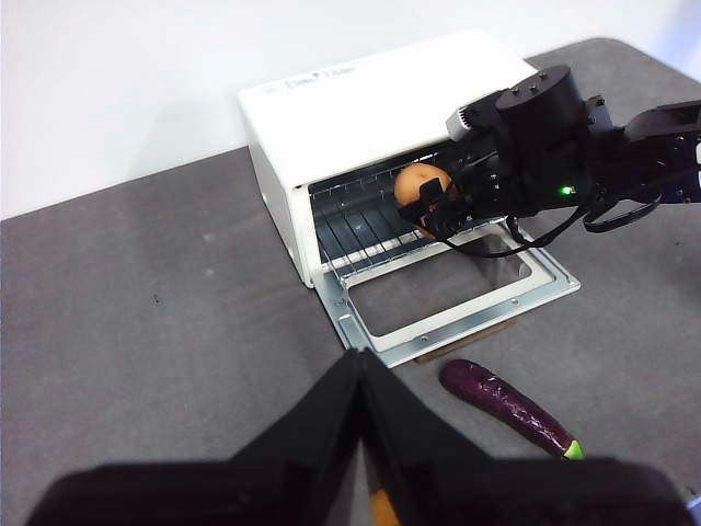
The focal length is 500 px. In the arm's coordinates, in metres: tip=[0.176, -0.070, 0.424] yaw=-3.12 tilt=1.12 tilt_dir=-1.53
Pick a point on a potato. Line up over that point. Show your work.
Potato: at (412, 181)
Where the gripper would land: below the image
Gap right in the image ≈ 0.047 m
Gap up in the image ≈ 0.373 m
Image right, in the arm's axes = (cos(yaw), sin(yaw)) = (cos(-3.12), sin(-3.12)) = (-1.000, -0.022)
Image up, in the arm's axes = (-sin(yaw), cos(yaw)) = (0.022, -1.000)
Move = gap right × image right + gap up × image up = 0.047 × (-1.000, -0.022) + 0.373 × (0.022, -1.000) = (-0.039, -0.374) m
Goal = tip + move = (0.176, -0.070) + (-0.039, -0.374) = (0.137, -0.444) m
Distance to move = √((-0.039)² + (-0.374)²) = 0.376 m
Lined up before the move (within 0.02 m)? 0.376 ≥ 0.02, so no
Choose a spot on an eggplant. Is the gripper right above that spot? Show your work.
Eggplant: at (509, 404)
Where the gripper would land: below the image
Gap right in the image ≈ 0.136 m
Gap up in the image ≈ 0.189 m
Image right, in the arm's axes = (cos(yaw), sin(yaw)) = (cos(-3.12), sin(-3.12)) = (-1.000, -0.022)
Image up, in the arm's axes = (-sin(yaw), cos(yaw)) = (0.022, -1.000)
Move = gap right × image right + gap up × image up = 0.136 × (-1.000, -0.022) + 0.189 × (0.022, -1.000) = (-0.132, -0.192) m
Goal = tip + move = (0.176, -0.070) + (-0.132, -0.192) = (0.044, -0.262) m
Distance to move = √((-0.132)² + (-0.192)²) = 0.233 m
Lined up (within 0.02 m)? 0.233 ≥ 0.02, so no
